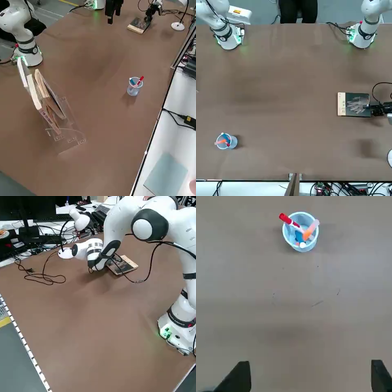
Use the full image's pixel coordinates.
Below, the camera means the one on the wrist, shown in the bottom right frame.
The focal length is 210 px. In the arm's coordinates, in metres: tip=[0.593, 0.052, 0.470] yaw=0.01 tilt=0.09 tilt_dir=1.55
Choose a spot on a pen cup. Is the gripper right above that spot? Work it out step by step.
Pen cup: at (300, 231)
Where the gripper would land: (321, 303)
Error right in the picture ~ -0.051 m
Error up in the picture ~ 0.198 m
Picture right, in the arm's axes = (cos(yaw), sin(yaw)) = (cos(0.01), sin(0.01)) = (1.000, 0.010)
Picture up, in the arm's axes = (-sin(yaw), cos(yaw)) = (-0.010, 1.000)
Move = error right * picture right + error up * picture up = -0.051 * (1.000, 0.010) + 0.198 * (-0.010, 1.000) = (-0.053, 0.197) m
Goal = tip + move = (0.593, 0.052) + (-0.053, 0.197) = (0.540, 0.249) m
Distance to move = sqrt((-0.053)**2 + 0.197**2) = 0.204 m
Lined up (within 0.02 m)? 0.204 >= 0.02, so no
